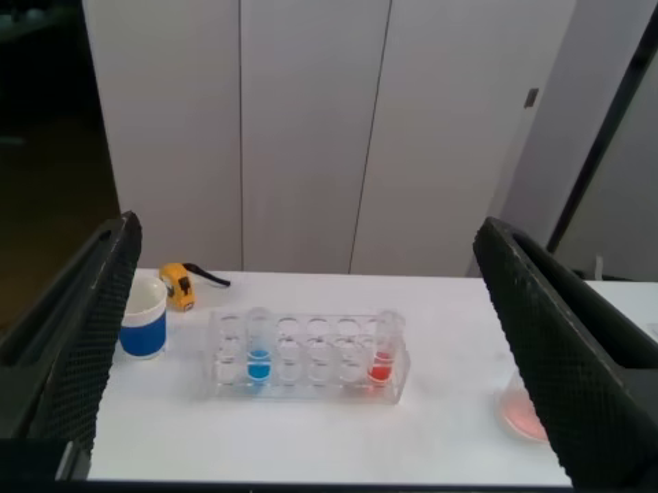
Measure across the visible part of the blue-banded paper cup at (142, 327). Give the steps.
Actual size ≈ 10.3 cm
Edge pixels: (141, 356), (144, 277)
Size in the image = √((144 − 141)² + (356 − 277)²) = 79 px
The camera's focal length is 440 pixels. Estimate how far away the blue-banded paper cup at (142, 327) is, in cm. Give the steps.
Depth = focal length × actual size / size in the image = 440 × 10.3 / 79 = 57.4 cm
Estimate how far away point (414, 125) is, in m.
1.203
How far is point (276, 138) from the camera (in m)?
1.328
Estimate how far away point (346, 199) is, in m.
1.427
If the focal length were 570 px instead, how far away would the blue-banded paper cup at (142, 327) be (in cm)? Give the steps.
Depth = focal length × actual size / size in the image = 570 × 10.3 / 79 = 74.3 cm
